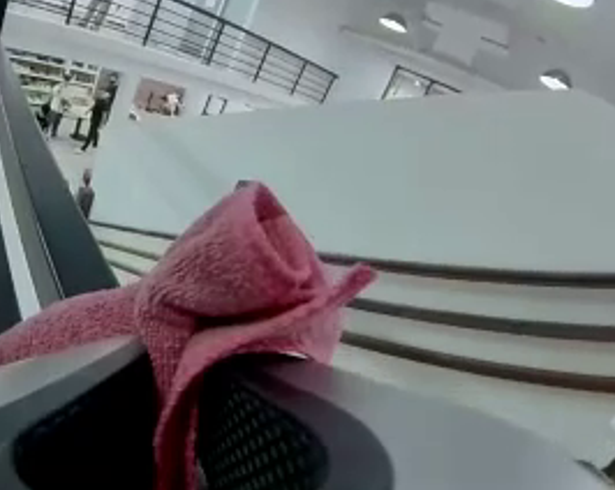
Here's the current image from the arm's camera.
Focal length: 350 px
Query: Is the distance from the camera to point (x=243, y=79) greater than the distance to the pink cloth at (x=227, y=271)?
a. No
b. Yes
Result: b. Yes
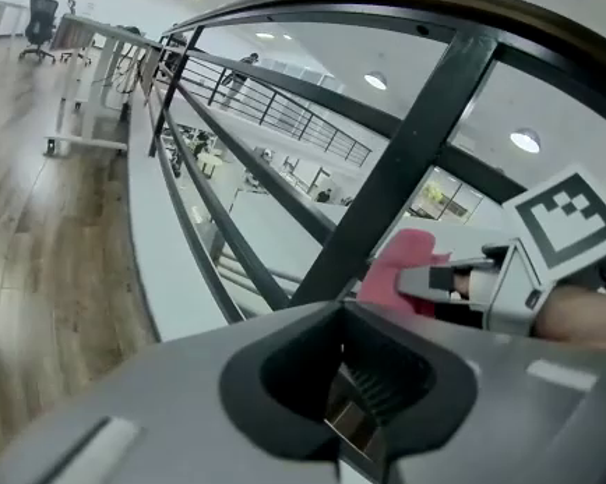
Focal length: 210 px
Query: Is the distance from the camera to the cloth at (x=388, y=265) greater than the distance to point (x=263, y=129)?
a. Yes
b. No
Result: b. No
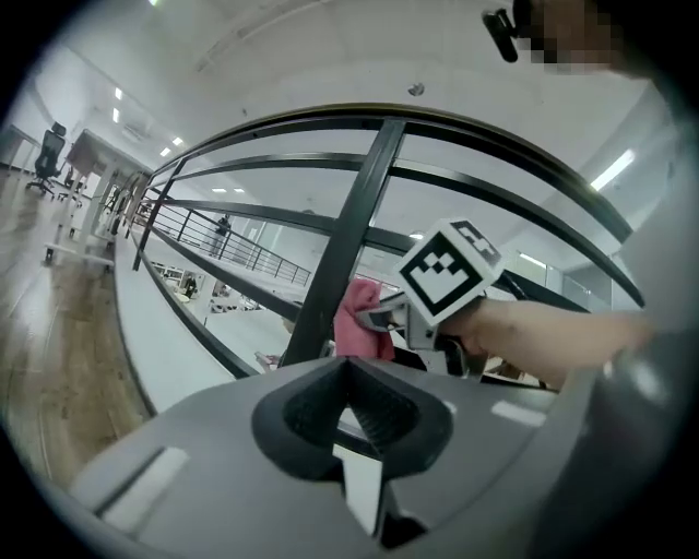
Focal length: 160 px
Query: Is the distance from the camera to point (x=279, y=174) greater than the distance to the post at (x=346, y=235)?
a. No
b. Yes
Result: b. Yes
